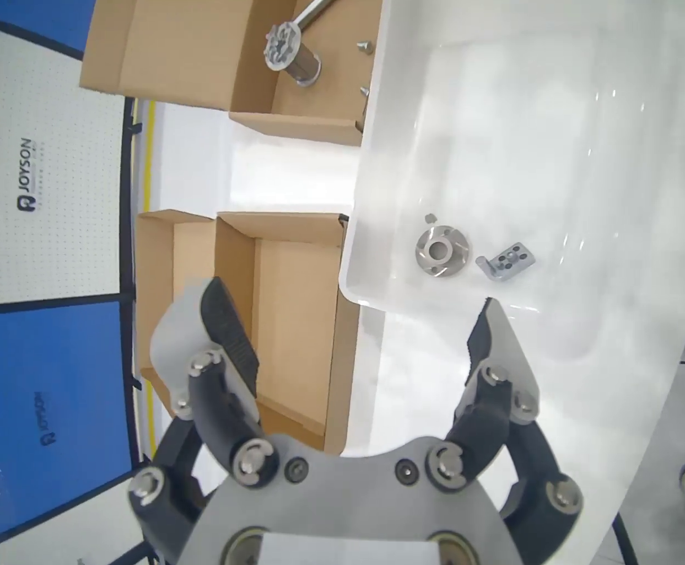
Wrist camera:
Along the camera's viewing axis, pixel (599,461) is 9.0 in out.
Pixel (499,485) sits 10.8 in from the camera.
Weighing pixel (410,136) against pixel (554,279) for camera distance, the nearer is pixel (554,279).
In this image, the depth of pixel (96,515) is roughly 57.5 in.
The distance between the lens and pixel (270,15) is 12.8 in.
